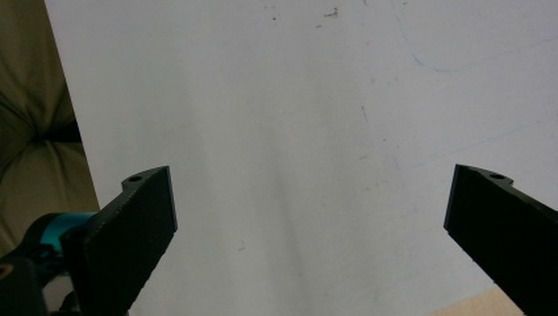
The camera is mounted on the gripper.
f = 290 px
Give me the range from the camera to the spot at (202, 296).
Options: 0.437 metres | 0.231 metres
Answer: 0.231 metres
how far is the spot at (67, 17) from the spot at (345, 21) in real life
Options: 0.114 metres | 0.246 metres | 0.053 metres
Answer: 0.246 metres
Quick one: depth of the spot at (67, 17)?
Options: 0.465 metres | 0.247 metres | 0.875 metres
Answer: 0.247 metres
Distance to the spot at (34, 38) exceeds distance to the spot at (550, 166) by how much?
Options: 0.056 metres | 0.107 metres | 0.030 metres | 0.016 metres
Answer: 0.107 metres
